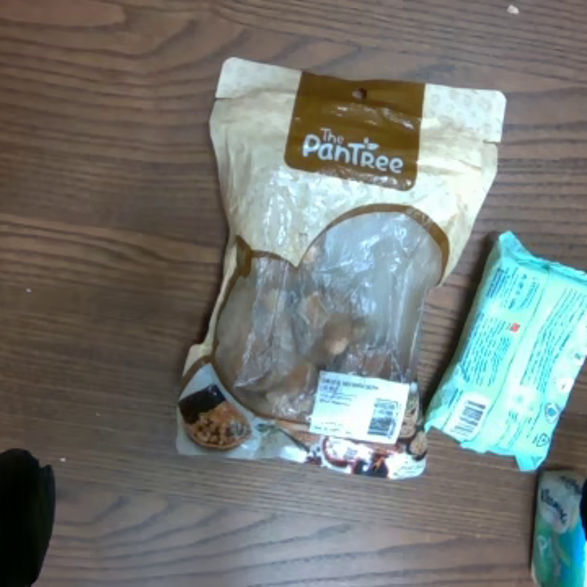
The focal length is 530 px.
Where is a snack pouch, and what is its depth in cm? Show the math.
Pixel: (357, 160)
Edge pixels: (313, 462), (361, 81)
Apparent span = sqrt((361 - 313)^2 + (462 - 81)^2) = 384 px
True span: about 21.4 cm
Distance = focal length * true span / apparent span = 530 * 21.4 / 384 = 29.5 cm
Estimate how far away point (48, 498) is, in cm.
9.7
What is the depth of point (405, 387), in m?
0.28
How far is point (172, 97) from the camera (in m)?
0.30
